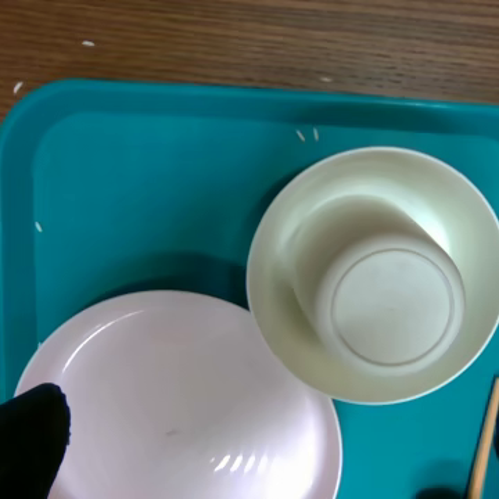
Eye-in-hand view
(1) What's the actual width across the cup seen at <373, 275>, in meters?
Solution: 0.054 meters
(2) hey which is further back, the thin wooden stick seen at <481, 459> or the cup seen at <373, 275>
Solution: the thin wooden stick
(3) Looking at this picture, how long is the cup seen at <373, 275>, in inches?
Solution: 3.2 inches
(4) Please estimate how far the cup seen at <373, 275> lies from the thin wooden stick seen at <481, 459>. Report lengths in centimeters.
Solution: 17.8 centimeters
